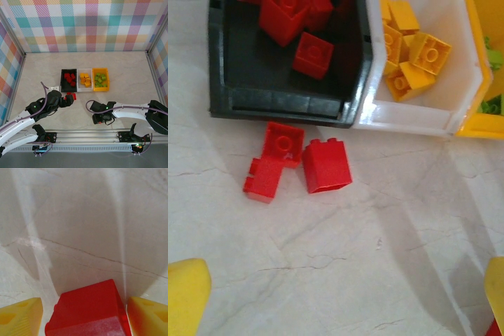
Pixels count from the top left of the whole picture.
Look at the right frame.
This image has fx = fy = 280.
Question: What depth does the camera see the black bin at pixel column 286, row 105 at?
Answer: 22.7 centimeters

Question: Please tell me the depth of the surface at column 501, row 80 as seen from the camera.
Answer: 36.4 centimeters

Question: Compute the norm of the vector from the black bin at pixel column 286, row 105 to the surface at column 481, row 97.
Answer: 19.6 centimeters

Question: Could you estimate how much farther the surface at column 376, row 226 is from the camera than the surface at column 201, row 244?
Answer: 5.7 centimeters

